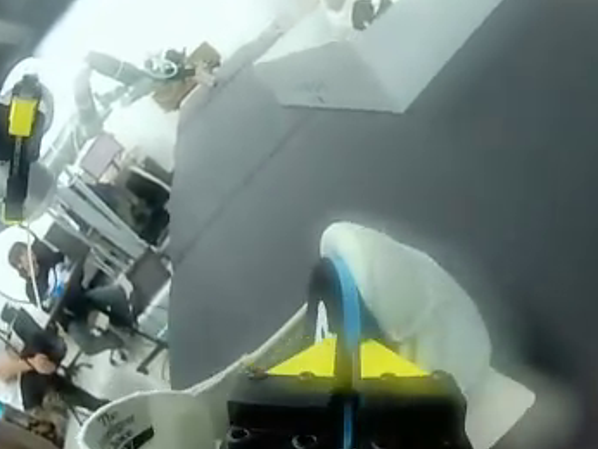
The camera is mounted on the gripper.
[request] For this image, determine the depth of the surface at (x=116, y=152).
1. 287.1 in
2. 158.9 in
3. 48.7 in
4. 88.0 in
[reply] 2.
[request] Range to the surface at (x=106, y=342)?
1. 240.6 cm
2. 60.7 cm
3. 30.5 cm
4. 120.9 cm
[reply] 1.
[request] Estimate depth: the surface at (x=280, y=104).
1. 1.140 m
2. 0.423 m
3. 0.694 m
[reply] 3.
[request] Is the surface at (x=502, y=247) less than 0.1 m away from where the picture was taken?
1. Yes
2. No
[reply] 2.
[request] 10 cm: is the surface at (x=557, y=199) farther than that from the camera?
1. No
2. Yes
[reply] 2.
